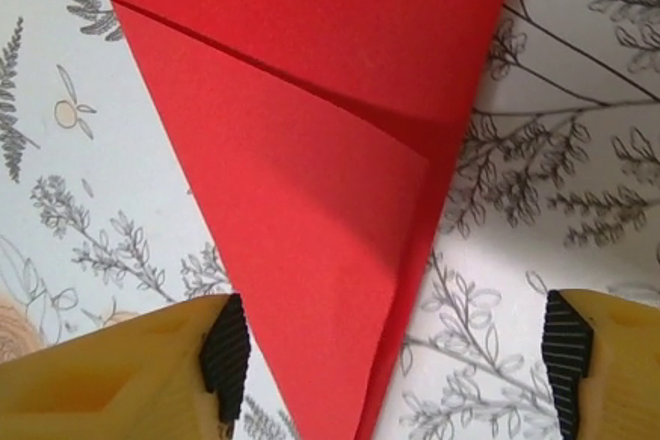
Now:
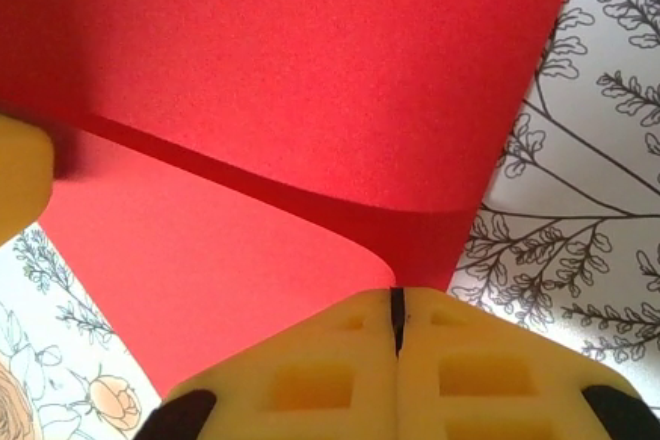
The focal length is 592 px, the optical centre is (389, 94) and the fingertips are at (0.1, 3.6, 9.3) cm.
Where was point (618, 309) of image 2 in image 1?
[597, 194]
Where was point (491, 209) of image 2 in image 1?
[480, 111]
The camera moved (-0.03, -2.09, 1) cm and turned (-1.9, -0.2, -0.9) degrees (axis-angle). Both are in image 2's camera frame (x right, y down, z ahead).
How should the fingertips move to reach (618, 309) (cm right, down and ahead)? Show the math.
Same point in image 1: (597, 194)
Lens distortion: small
Without the rotation = (597, 194) rotated by (1.9, 0.2, 0.9) degrees = (597, 177)
Shift in y = 177 - 309 = -132 px
Pixels from centre = 177 - 94 = 83 px
Depth = (focal length * move down - pixels from centre * move ahead) / shift = (592 * (-2.09) - 83 * 1) / (-132) = (-1237.28 - 83) / (-132) = -1320.28 / (-132) = 10.0 cm
Right of the camera = (x - centre x) * depth / focal length = (618 - 389) * 10.0 / 592 = 3.9 cm
Down from the camera = (y - centre y) * depth / focal length = (309 - 94) * 10.0 / 592 = 3.6 cm
From the fingertips = (right, down, depth) - fingertips = (3.9, 3.6, 10.0) - (0.1, 3.6, 9.3) = (3.8, 0.0, 0.7) cm
Between the fingers? maybe
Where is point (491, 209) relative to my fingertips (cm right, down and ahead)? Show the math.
Same point in image 1: (480, 111)
Lens distortion: small
Without the rotation = (480, 111) rotated by (1.9, 0.2, 0.9) degrees = (482, 93)
Shift in y = 93 - 209 = -116 px
Pixels from centre = 93 - 94 = -1 px
Depth = (focal length * move down - pixels from centre * move ahead) / shift = (592 * (-2.09) - (-1) * 1) / (-116) = (-1237.28 - (-1)) / (-116) = -1236.28 / (-116) = 10.7 cm
Right of the camera = (x - centre x) * depth / focal length = (491 - 389) * 10.7 / 592 = 1.8 cm
Down from the camera = (y - centre y) * depth / focal length = (209 - 94) * 10.7 / 592 = 2.1 cm
From the fingertips = (right, down, depth) - fingertips = (1.8, 2.1, 10.7) - (0.1, 3.6, 9.3) = (1.7, -1.5, 1.4) cm
Between the fingers? no
